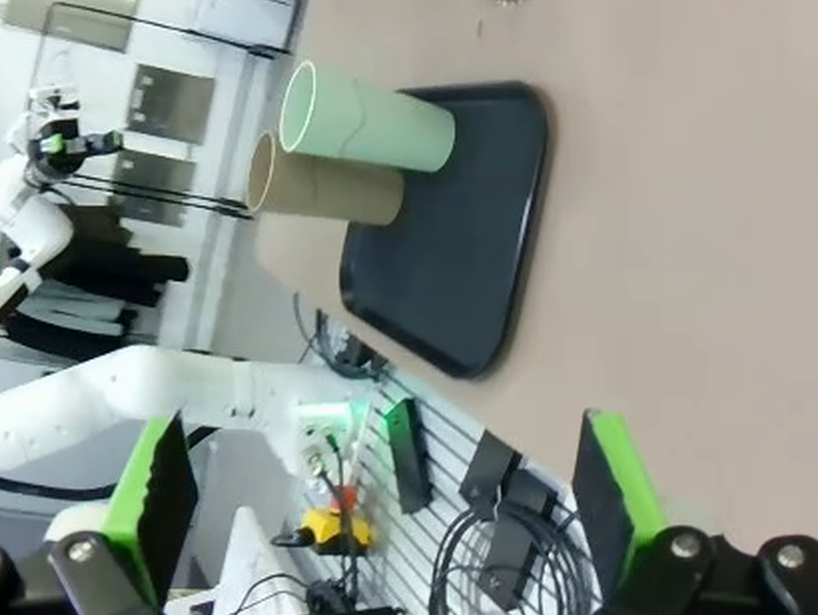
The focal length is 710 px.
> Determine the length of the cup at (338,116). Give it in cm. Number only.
17.3
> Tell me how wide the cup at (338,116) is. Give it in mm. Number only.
72
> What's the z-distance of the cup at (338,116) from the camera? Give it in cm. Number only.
64.3
